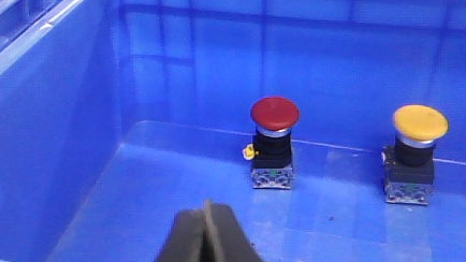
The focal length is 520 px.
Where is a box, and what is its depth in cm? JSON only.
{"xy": [15, 217], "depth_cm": 34.4}
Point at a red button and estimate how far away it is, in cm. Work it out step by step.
Pixel: (275, 114)
Edges: (250, 113), (299, 113)
Span in the image = 299 - 250 = 49 px
True span: about 3.7 cm
Distance from the camera = focal length * true span / span in the image = 520 * 3.7 / 49 = 39.3 cm
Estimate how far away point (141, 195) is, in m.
0.442
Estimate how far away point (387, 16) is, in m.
0.399
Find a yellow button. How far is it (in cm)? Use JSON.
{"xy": [420, 122], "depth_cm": 38.4}
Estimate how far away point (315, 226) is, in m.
0.408
